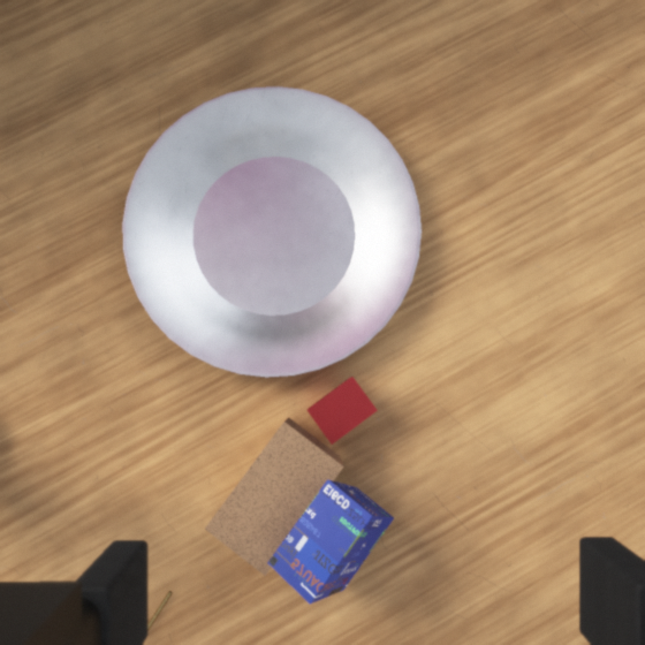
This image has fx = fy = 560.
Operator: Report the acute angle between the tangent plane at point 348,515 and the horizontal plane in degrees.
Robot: 21
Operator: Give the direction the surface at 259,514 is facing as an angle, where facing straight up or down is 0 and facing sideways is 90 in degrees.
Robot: 0
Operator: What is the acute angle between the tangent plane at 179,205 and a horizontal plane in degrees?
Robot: 20
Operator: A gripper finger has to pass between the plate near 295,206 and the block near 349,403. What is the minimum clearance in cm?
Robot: 1.4
